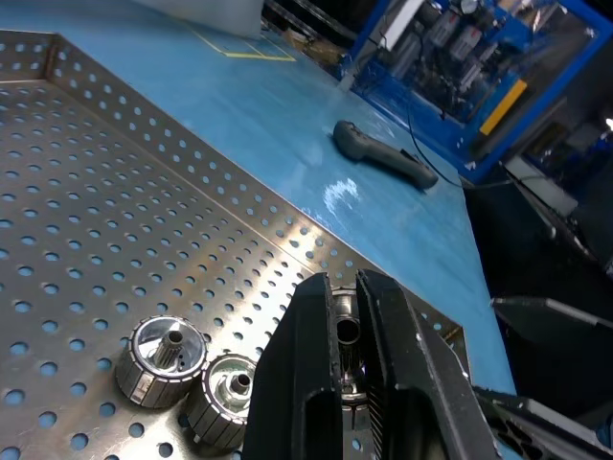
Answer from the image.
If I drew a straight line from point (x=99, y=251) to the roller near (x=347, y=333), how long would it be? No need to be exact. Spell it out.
nineteen centimetres

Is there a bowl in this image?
nope

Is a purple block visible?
nope

